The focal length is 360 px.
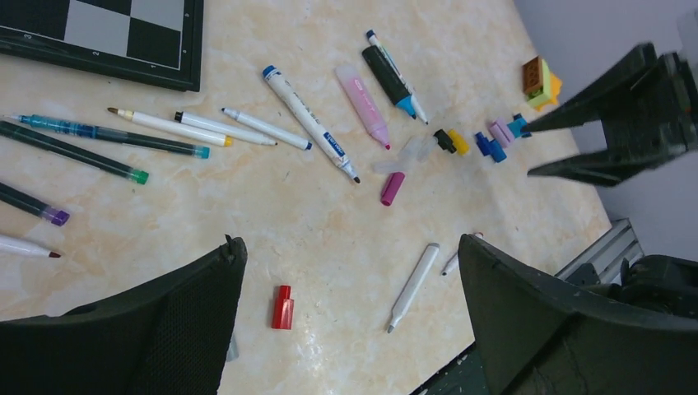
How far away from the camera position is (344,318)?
0.316m

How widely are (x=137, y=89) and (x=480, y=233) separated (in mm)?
384

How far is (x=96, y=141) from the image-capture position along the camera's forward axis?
9.88 inches

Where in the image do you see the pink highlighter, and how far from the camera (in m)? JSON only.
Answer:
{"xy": [362, 105], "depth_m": 0.382}

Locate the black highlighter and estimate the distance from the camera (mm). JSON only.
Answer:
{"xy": [387, 78], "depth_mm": 414}

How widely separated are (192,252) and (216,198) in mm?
46

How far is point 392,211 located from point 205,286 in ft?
0.942

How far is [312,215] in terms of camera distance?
327mm

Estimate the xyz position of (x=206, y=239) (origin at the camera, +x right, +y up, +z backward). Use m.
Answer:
(-0.114, -0.032, -0.273)

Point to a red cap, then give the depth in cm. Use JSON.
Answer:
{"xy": [282, 307], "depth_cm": 27.9}

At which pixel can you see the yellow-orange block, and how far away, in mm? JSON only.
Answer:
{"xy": [556, 87], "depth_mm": 609}

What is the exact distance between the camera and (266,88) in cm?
33.8

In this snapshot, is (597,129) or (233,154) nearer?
(233,154)

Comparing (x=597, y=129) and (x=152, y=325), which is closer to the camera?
(x=152, y=325)

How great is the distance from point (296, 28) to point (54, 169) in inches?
10.11

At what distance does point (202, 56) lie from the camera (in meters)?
0.311

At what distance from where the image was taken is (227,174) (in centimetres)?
29.6

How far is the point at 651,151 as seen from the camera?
0.875 feet

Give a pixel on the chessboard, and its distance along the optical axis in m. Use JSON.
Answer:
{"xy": [99, 41], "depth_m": 0.250}

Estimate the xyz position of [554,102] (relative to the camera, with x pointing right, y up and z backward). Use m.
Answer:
(0.336, 0.160, -0.595)

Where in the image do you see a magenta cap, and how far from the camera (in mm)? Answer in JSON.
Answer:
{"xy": [393, 188], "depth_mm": 376}

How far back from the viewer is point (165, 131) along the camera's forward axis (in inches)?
10.84

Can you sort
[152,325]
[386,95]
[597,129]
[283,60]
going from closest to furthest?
[152,325] → [283,60] → [386,95] → [597,129]
